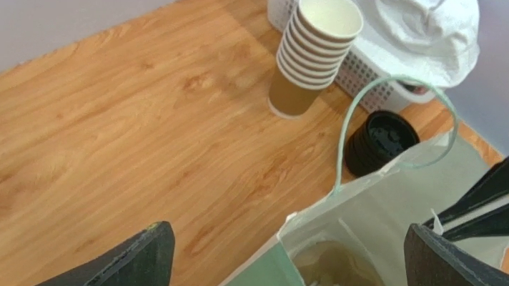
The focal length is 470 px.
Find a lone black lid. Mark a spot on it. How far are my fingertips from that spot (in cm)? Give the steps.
Where the fingertips would meet: pixel (288, 237), depth: about 14.9 cm
Lone black lid: pixel (381, 141), depth: about 67.4 cm
Forward = object depth - fingertip depth = 67.4 - 14.9 = 52.5 cm
Right of the fingertips: about 13.2 cm
Down from the fingertips: about -7.3 cm
Total distance = sqrt(forward^2 + right^2 + down^2) = sqrt(52.5^2 + 13.2^2 + (-7.3)^2) = 54.6 cm
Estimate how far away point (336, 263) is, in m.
0.57
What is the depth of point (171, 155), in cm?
61.8
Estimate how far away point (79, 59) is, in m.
0.65
